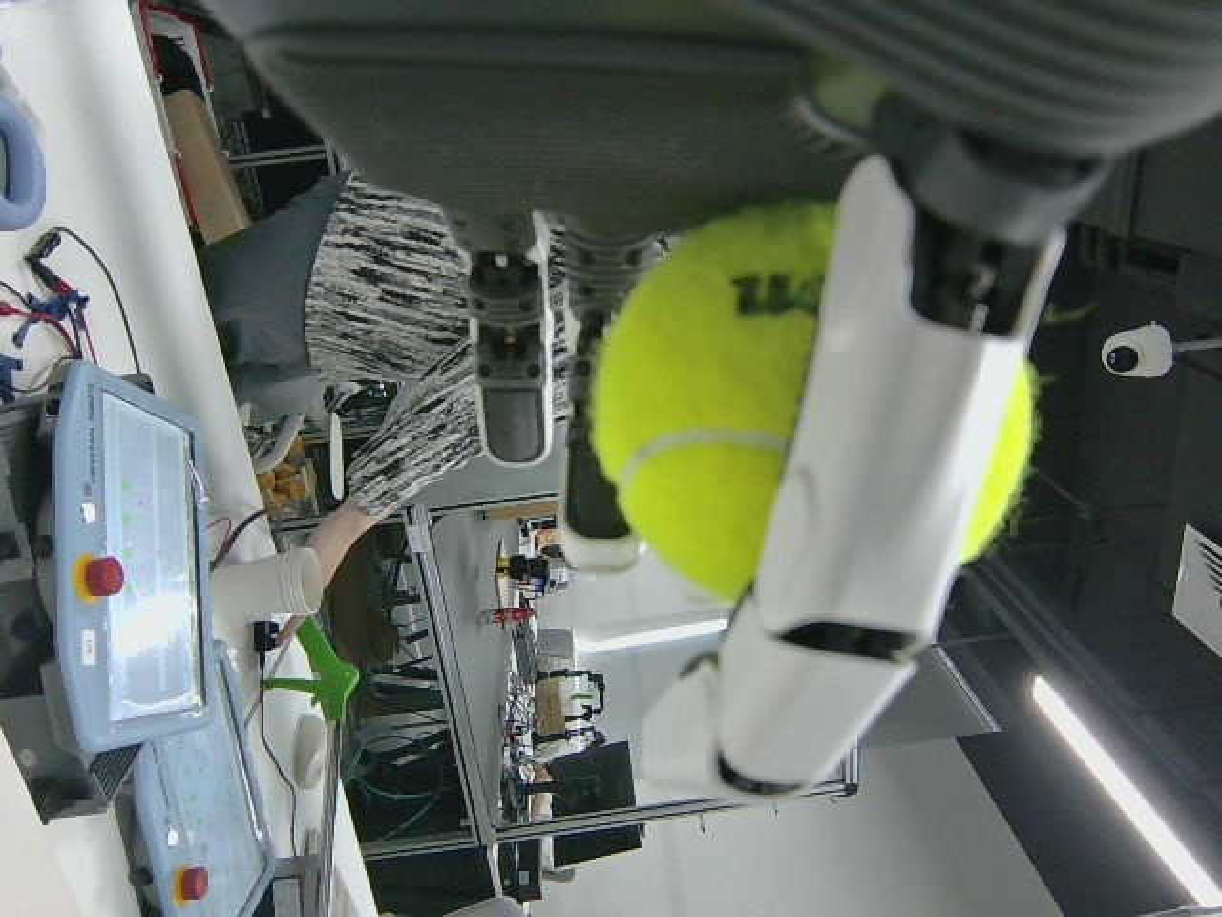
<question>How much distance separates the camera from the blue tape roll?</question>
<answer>0.605 meters.</answer>
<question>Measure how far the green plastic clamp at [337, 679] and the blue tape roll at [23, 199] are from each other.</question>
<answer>0.759 meters.</answer>
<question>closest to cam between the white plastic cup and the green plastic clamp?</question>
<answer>The white plastic cup.</answer>
